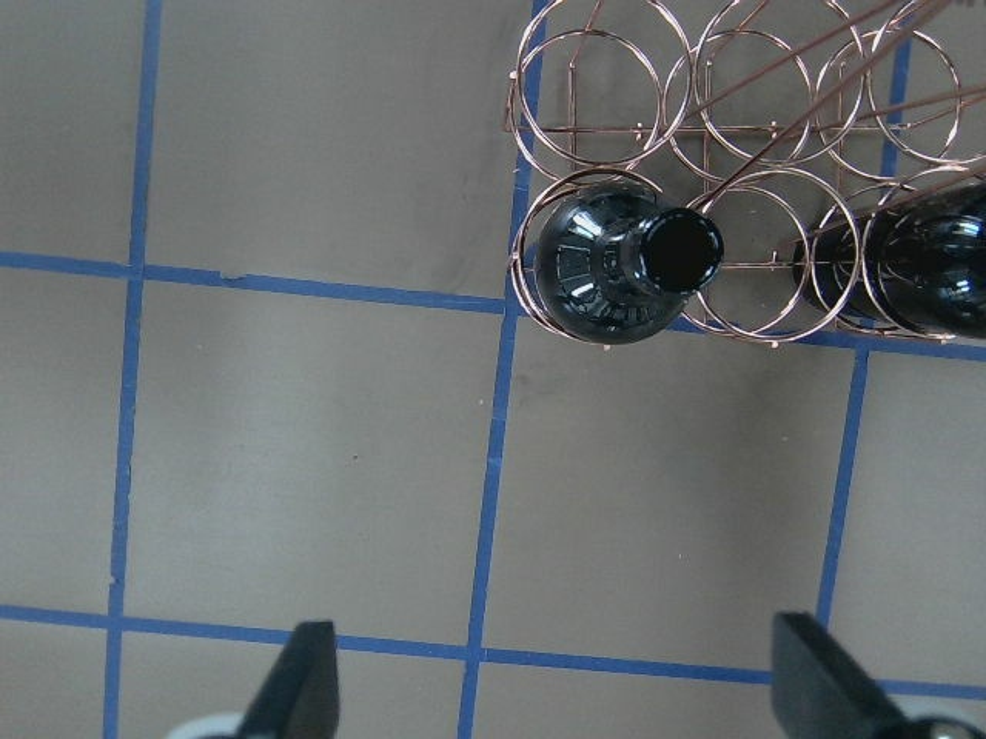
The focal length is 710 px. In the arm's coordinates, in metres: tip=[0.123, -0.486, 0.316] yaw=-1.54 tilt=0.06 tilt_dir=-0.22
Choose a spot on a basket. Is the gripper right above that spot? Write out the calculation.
Basket: at (617, 60)
Where the gripper would land: (510, 438)
Gap right in the image ≈ 0.072 m
Gap up in the image ≈ 0.243 m
Image right, in the arm's axes = (cos(yaw), sin(yaw)) = (cos(-1.54), sin(-1.54)) = (0.031, -1.000)
Image up, in the arm's axes = (-sin(yaw), cos(yaw)) = (1.000, 0.031)
Move = gap right · image right + gap up · image up = 0.072 · (0.031, -1.000) + 0.243 · (1.000, 0.031) = (0.245, -0.064) m
Target = tip + move = (0.123, -0.486) + (0.245, -0.064) = (0.368, -0.550) m
Length of the move = √(0.245² + (-0.064)²) = 0.253 m
Lined up (within 0.02 m)? 0.253 ≥ 0.02, so no
